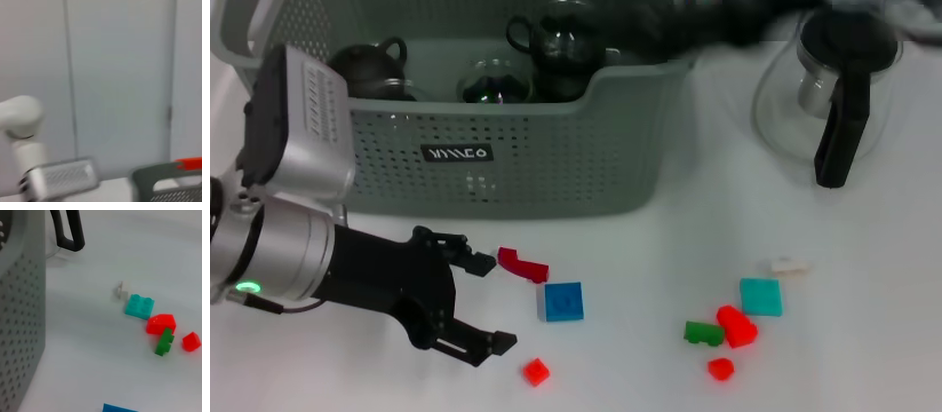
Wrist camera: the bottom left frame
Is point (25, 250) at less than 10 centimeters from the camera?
nope

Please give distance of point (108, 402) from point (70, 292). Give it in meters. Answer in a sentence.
The estimated distance from point (70, 292) to point (108, 402) is 0.164 meters.

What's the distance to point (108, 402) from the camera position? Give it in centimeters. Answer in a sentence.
Point (108, 402) sits 28.1 centimeters from the camera.

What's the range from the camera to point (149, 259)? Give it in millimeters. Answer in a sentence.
Point (149, 259) is at a depth of 469 millimeters.

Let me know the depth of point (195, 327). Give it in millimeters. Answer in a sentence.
Relative to the camera, point (195, 327) sits at a depth of 369 millimeters.

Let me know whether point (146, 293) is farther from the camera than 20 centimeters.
yep

